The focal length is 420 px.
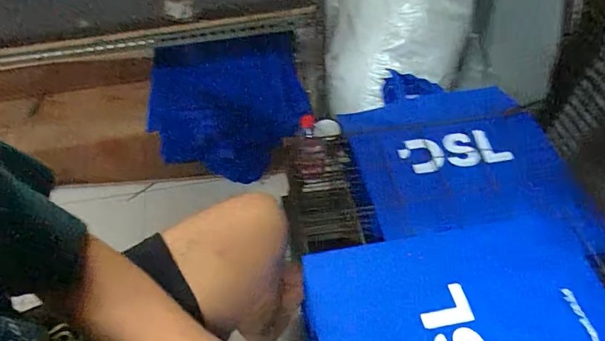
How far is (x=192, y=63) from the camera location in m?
1.18

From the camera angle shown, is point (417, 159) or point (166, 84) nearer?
point (417, 159)

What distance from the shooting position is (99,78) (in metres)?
1.41

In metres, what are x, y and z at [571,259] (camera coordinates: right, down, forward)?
(0.499, 0.165, 0.781)

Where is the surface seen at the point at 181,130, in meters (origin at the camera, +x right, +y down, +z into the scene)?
(-0.374, -0.122, 1.295)

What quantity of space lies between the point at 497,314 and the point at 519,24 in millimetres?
880

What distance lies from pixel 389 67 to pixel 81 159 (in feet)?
3.41

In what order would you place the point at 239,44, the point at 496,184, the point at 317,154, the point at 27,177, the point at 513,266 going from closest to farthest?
the point at 27,177 → the point at 513,266 → the point at 496,184 → the point at 317,154 → the point at 239,44

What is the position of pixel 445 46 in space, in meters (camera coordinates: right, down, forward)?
(0.404, -0.351, 1.188)

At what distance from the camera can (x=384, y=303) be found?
72.3 centimetres

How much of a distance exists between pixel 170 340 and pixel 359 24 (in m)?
1.08

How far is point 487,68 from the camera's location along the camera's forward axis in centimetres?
135.2

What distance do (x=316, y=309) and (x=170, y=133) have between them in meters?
0.82

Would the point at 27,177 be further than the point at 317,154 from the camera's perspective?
No

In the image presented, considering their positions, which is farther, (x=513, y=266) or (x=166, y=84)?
(x=166, y=84)

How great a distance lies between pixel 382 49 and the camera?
1239mm

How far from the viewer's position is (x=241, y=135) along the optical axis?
123.3 cm

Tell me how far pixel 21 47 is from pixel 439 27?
46.18 inches

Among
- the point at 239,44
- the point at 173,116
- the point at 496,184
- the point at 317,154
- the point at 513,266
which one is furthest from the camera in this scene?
the point at 173,116

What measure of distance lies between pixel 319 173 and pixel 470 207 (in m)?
0.37

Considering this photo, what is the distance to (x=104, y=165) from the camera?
1.39 m

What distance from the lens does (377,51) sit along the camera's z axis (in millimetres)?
1254

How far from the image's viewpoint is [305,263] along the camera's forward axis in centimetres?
75.9
